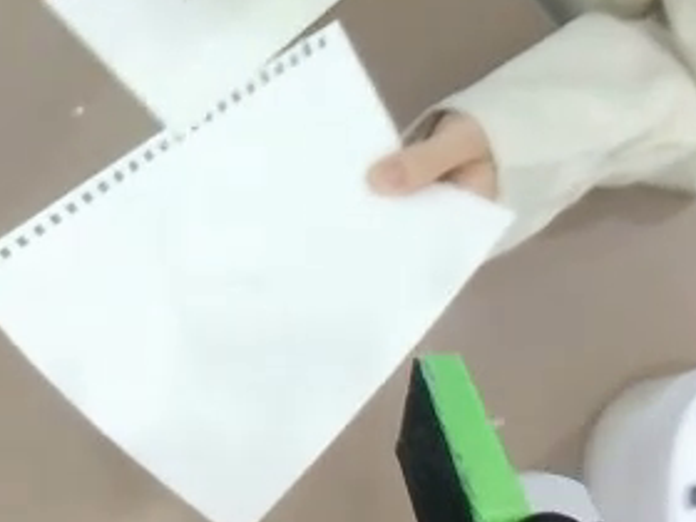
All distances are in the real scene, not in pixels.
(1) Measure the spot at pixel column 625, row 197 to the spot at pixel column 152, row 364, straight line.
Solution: approx 0.367 metres
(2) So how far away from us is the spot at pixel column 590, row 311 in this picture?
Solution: 0.561 metres or so.
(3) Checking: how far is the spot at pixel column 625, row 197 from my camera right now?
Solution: It's about 0.577 metres away.
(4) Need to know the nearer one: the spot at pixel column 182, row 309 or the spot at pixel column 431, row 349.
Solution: Looks like the spot at pixel column 182, row 309.
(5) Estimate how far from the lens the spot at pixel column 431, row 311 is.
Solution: Roughly 0.377 metres from the viewpoint.
